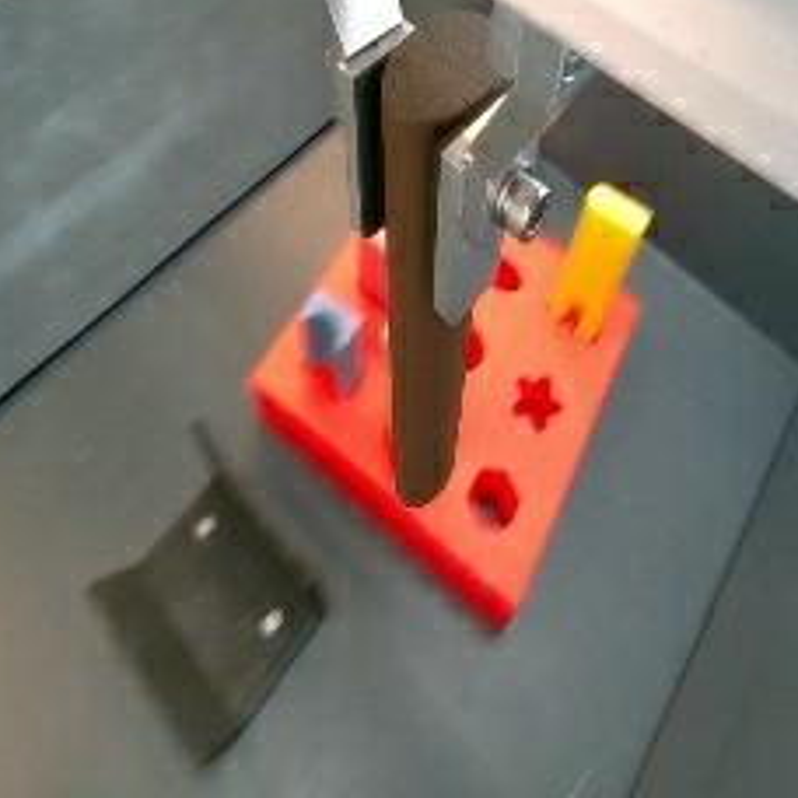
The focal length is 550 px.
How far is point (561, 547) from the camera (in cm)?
42.3
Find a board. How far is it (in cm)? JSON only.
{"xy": [488, 498], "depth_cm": 42.0}
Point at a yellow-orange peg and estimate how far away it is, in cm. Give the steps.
Location: (603, 257)
Edges: (568, 319), (625, 195)
Apparent size = sqrt((625 - 568)^2 + (319 - 195)^2) = 136 px
Actual size ≈ 9.9 cm
Distance = focal length * actual size / apparent size = 550 * 9.9 / 136 = 40.0 cm
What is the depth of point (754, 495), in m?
0.45
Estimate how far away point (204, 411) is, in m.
0.46
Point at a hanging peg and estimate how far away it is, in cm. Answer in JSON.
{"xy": [425, 288], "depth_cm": 15.5}
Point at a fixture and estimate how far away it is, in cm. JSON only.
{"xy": [204, 582], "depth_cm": 39.5}
